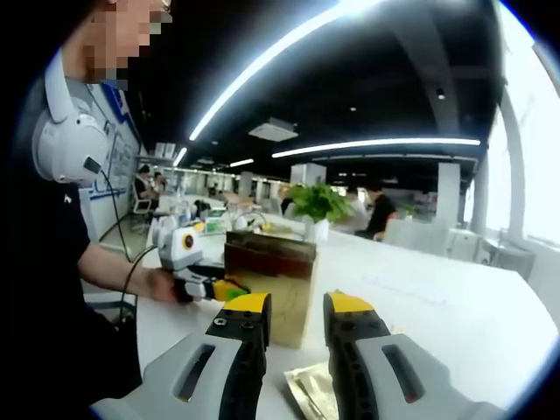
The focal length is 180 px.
**Question:** Would you say the spot at x=201, y=179 is behind the spot at x=159, y=262, depth-wise, from the camera's view?
**Answer:** yes

**Question:** Tell me whether the spot at x=314, y=296 is closer to the camera than the spot at x=193, y=328.
**Answer:** no

**Question:** distance camera the spot at x=224, y=130
Measure in cm. Write numbers in words.
**Answer:** four hundred seventeen centimetres

